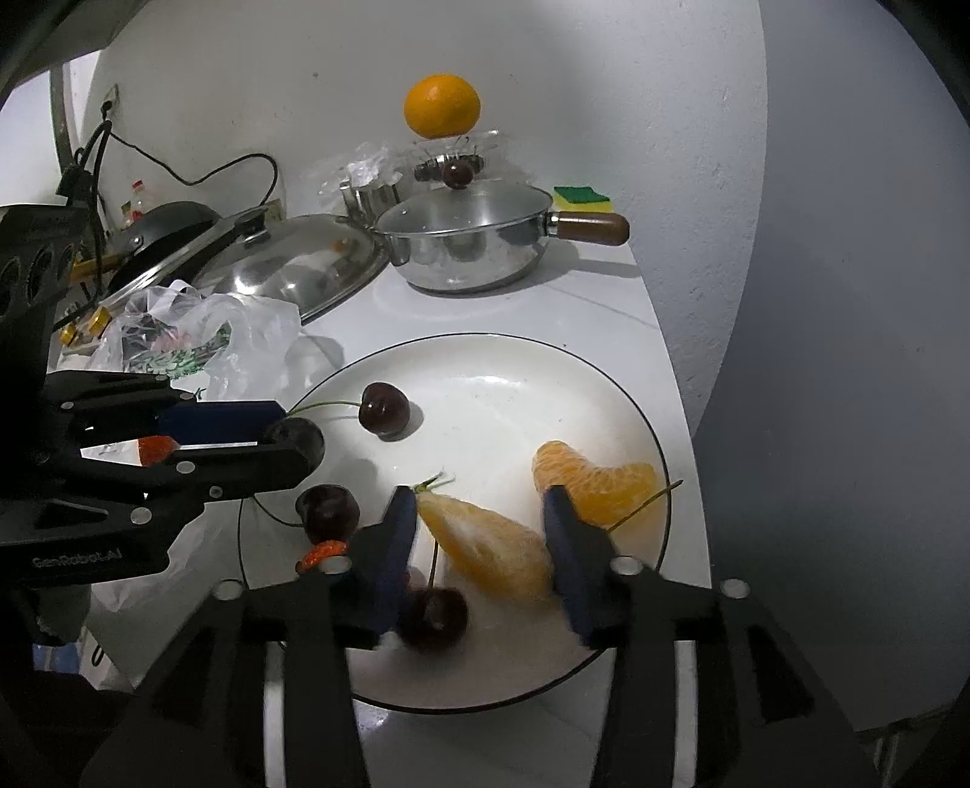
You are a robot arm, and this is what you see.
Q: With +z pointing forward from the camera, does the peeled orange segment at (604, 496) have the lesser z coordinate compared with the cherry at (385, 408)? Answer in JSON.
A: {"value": "yes"}
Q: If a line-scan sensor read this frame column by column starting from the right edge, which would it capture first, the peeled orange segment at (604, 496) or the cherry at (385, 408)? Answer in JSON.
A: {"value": "the peeled orange segment"}
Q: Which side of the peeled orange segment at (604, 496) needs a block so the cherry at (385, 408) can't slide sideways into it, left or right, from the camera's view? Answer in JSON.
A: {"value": "left"}
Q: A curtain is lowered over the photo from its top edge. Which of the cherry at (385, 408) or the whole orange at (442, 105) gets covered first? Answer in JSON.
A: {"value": "the whole orange"}
